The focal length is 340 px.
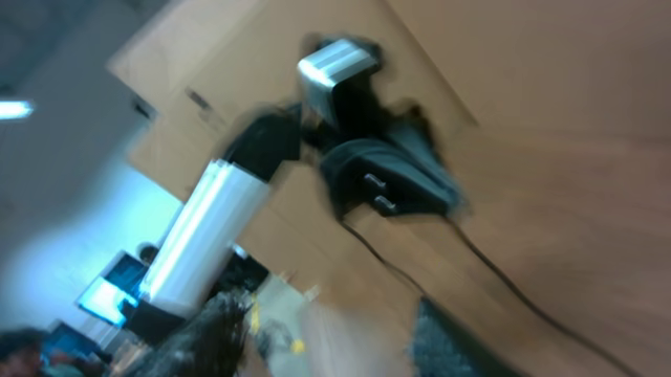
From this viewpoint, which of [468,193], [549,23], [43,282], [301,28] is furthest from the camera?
[43,282]

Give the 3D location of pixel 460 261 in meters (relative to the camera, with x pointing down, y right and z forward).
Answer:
(0.157, 0.269, 0.714)

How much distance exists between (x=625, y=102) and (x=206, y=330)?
2.358 ft

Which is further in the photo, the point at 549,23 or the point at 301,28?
the point at 301,28

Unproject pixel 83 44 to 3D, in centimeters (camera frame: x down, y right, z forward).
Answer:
(-143.5, -251.8, 340.2)

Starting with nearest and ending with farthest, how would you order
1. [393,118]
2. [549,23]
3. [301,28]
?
[393,118] → [549,23] → [301,28]

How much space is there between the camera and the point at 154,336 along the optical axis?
35.4 cm

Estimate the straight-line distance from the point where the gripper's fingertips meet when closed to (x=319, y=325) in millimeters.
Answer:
905

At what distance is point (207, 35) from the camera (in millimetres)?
888

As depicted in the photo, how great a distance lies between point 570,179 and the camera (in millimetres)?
651

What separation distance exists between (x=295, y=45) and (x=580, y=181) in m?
0.74

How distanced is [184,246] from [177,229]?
2.8cm

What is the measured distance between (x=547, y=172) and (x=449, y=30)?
386 millimetres

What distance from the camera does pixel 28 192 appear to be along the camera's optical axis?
3.60 meters

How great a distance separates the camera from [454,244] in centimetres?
76.4

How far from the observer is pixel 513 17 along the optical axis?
0.60 meters

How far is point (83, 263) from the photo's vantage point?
3.82 metres

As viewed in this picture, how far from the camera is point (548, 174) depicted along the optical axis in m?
0.70

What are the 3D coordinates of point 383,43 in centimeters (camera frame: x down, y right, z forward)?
(-40.9, 14.4, 97.1)

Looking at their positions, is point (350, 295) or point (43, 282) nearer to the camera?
point (350, 295)

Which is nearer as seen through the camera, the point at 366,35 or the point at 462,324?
the point at 462,324

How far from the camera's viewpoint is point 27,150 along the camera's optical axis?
351.7cm

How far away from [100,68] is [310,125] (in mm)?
4133

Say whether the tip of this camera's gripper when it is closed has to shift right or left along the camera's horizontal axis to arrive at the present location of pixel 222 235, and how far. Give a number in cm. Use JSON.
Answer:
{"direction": "left", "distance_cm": 11.3}

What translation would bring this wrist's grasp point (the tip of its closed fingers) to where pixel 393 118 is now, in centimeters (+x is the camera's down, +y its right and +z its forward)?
(-8.8, 4.8, 17.2)

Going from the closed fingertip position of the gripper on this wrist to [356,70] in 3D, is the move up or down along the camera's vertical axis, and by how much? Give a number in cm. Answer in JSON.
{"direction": "up", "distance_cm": 11.3}

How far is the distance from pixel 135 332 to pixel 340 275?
0.72 m
